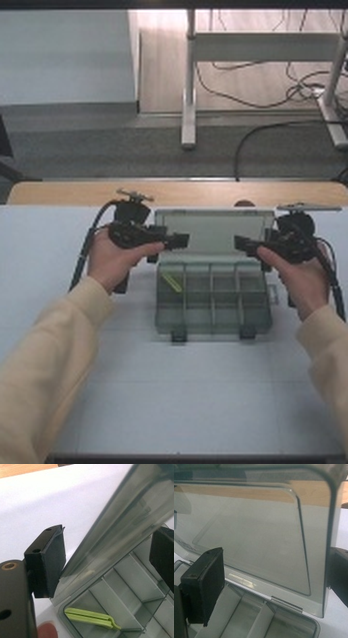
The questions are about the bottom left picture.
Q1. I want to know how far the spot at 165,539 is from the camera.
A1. 9.0 cm

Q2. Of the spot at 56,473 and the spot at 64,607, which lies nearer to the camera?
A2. the spot at 64,607

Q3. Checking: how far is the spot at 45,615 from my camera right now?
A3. 16.2 cm

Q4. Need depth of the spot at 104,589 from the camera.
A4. 16.0 cm

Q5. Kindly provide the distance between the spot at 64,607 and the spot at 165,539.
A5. 12.4 cm

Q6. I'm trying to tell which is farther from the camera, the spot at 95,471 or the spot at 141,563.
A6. the spot at 95,471

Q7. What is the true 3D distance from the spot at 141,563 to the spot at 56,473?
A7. 19.7 cm

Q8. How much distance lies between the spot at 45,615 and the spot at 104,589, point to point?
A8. 6.5 cm

